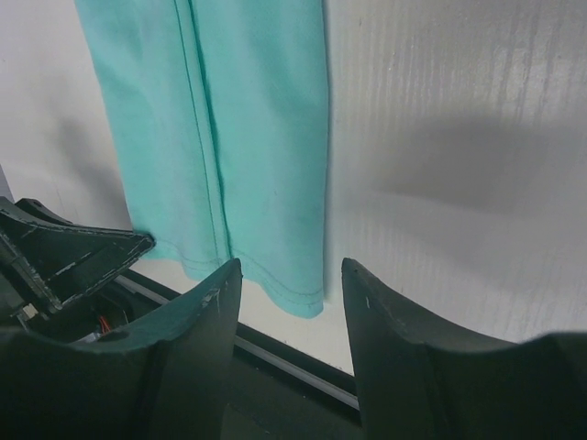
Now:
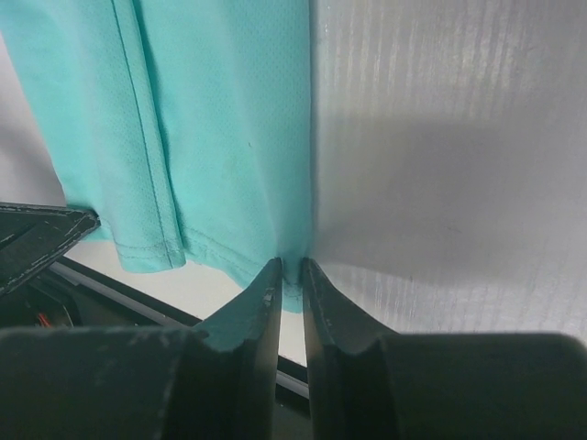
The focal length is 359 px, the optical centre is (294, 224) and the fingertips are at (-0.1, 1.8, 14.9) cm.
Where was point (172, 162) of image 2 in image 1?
[226, 199]
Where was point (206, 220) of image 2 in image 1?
[249, 245]
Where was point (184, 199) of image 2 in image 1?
[234, 228]
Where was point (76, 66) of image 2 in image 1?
[159, 129]
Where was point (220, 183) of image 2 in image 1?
[259, 218]
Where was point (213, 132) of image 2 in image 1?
[259, 181]
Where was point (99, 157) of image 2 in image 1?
[173, 196]
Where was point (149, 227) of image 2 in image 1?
[207, 247]
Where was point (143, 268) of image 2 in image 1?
[201, 277]
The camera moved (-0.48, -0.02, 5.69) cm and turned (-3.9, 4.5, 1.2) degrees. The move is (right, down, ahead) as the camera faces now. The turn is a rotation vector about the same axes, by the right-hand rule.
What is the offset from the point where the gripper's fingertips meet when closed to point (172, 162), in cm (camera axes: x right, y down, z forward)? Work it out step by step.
In image 1: (226, 199)
Lens distortion: small
Corrected for the turn = (226, 199) rotated by (3.9, -4.5, -1.2) degrees = (195, 175)
Shift in x = 195 - 172 = 23 px
Pixels from centre = 195 - 294 = -99 px
Depth = (focal length × move right - pixels from centre × move ahead) / shift = (359 × (-0.48) - (-99) × 5.69) / 23 = (-172.32 - (-563.31)) / 23 = 390.99 / 23 = 17.0 cm
Right of the camera = (x - centre x) × depth / focal length = (172 - 294) × 17.0 / 359 = -5.8 cm
Down from the camera = (y - centre y) × depth / focal length = (162 - 224) × 17.0 / 359 = -2.9 cm
Offset = (right, down, depth) - fingertips = (-5.8, -2.9, 17.0) - (-0.1, 1.8, 14.9) = (-5.7, -4.7, 2.1) cm
Between the fingers? no
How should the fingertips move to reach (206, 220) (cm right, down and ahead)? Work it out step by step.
In image 1: (249, 245)
Lens distortion: small
Corrected for the turn = (249, 245) rotated by (3.9, -4.5, -1.2) degrees = (220, 222)
Shift in x = 220 - 206 = 14 px
Pixels from centre = 220 - 294 = -74 px
Depth = (focal length × move right - pixels from centre × move ahead) / shift = (359 × (-0.48) - (-74) × 5.69) / 14 = (-172.32 - (-421.06)) / 14 = 248.74 / 14 = 17.8 cm
Right of the camera = (x - centre x) × depth / focal length = (206 - 294) × 17.8 / 359 = -4.4 cm
Down from the camera = (y - centre y) × depth / focal length = (220 - 224) × 17.8 / 359 = -0.2 cm
Offset = (right, down, depth) - fingertips = (-4.4, -0.2, 17.8) - (-0.1, 1.8, 14.9) = (-4.3, -2.0, 2.9) cm
Between the fingers? no
